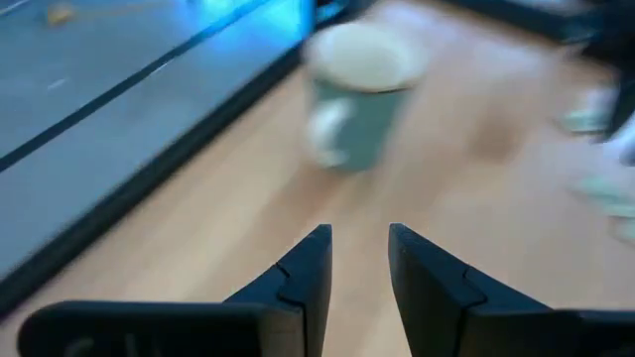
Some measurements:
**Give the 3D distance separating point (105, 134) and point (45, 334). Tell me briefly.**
Somewhere around 1560 mm.

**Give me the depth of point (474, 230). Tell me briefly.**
About 309 mm from the camera.

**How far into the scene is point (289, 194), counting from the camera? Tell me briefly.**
Roughly 318 mm.

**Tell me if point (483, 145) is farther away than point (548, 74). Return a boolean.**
False

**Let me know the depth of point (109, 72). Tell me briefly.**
Maybe 1603 mm.

